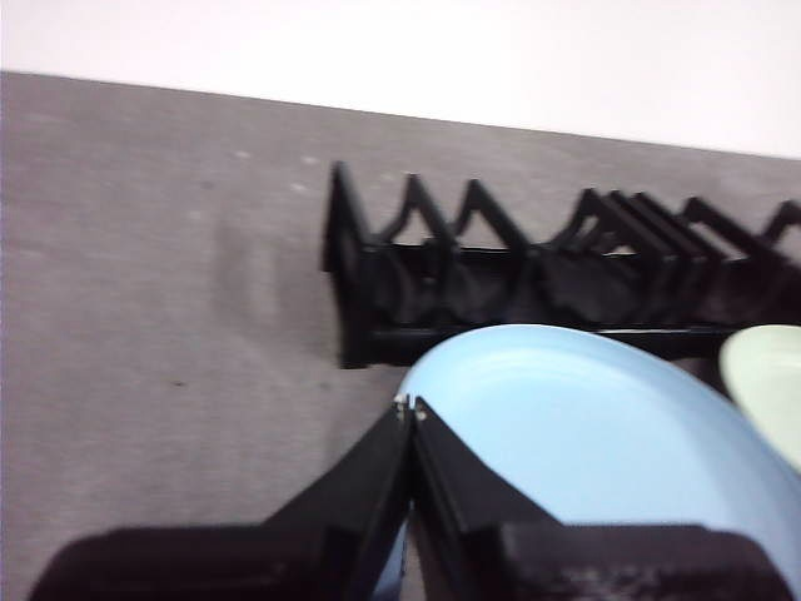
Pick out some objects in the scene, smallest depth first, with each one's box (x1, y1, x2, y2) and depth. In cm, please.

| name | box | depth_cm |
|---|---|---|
| light green plate | [720, 326, 801, 471] | 38.0 |
| black dish rack | [323, 163, 801, 368] | 40.9 |

